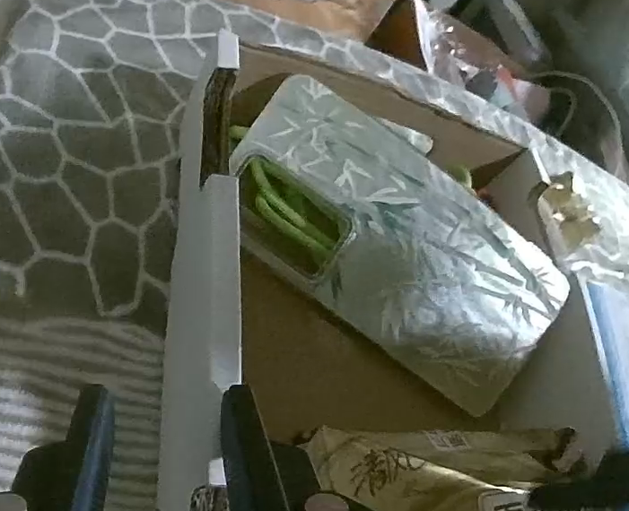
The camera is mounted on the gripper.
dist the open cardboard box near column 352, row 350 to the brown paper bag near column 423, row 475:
7.2 centimetres.
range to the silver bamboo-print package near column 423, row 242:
20.2 centimetres.
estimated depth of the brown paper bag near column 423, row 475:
15.3 centimetres.
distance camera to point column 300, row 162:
18.8 centimetres.
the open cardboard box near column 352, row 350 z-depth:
21.6 centimetres.
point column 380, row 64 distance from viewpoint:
31.5 centimetres.
